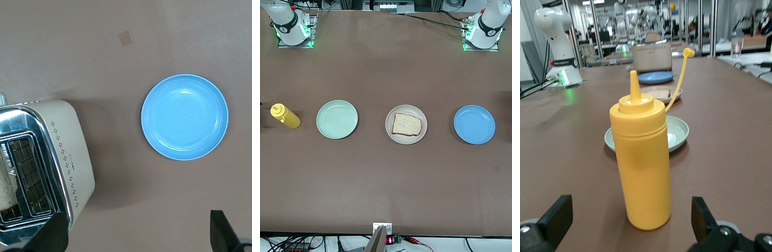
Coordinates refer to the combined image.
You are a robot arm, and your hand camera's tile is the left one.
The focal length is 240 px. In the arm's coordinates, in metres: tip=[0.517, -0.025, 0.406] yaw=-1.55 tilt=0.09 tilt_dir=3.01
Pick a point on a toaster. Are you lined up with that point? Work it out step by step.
Toaster: pixel (30, 171)
Spot straight below the gripper: (153, 120)
Gap right in the image ≈ -0.218 m
Gap up in the image ≈ -0.063 m
Image right, in the arm's axes = (cos(yaw), sin(yaw)) = (cos(-1.55), sin(-1.55)) = (0.021, -1.000)
Image up, in the arm's axes = (-sin(yaw), cos(yaw)) = (1.000, 0.021)
Move = gap right × image right + gap up × image up = -0.218 × (0.021, -1.000) + (-0.063) × (1.000, 0.021) = (-0.068, 0.217) m
New position = tip + move = (0.517, -0.025) + (-0.068, 0.217) = (0.449, 0.192) m
Length of the move = √((-0.068)² + 0.217²) = 0.227 m
Lined up (within 0.02 m)? 0.227 ≥ 0.02, so no
